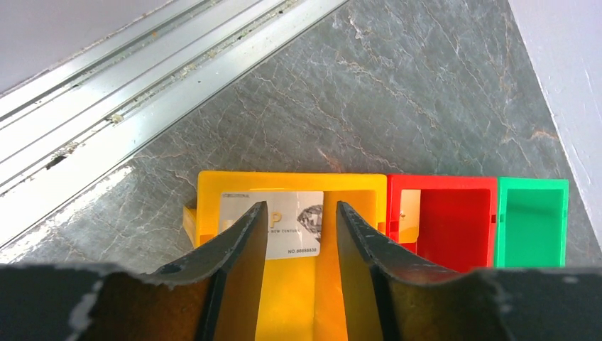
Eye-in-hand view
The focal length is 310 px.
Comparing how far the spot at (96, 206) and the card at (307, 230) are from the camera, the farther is the card at (307, 230).
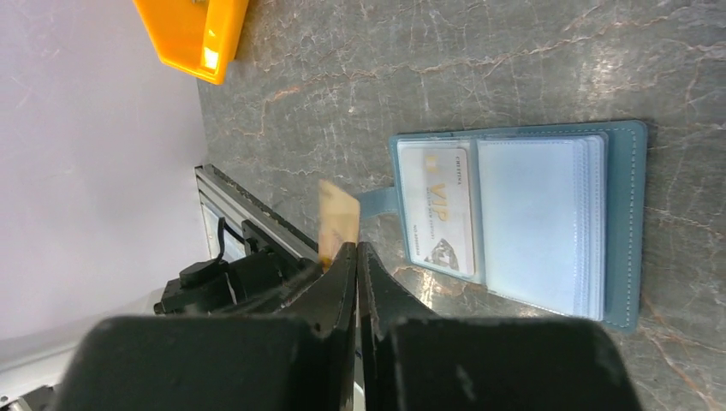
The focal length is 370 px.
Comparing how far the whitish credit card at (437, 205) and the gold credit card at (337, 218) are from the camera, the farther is the whitish credit card.
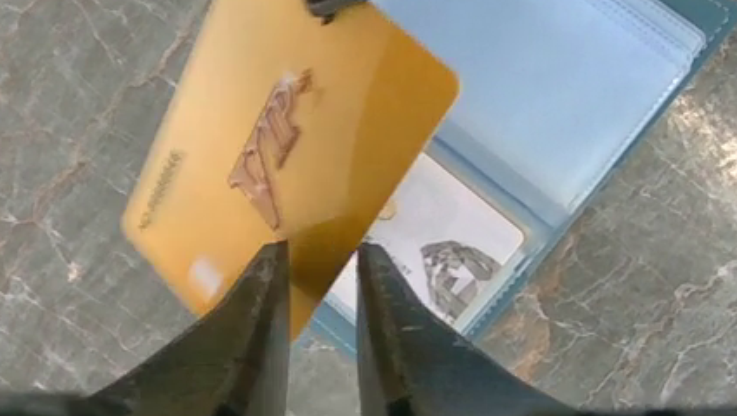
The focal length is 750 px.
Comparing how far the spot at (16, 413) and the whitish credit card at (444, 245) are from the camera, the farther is the whitish credit card at (444, 245).
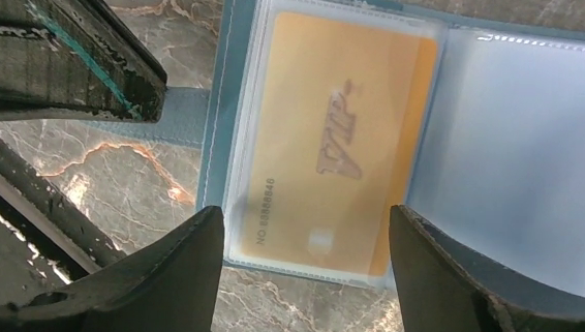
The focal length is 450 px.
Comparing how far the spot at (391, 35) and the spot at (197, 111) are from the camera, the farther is the spot at (197, 111).
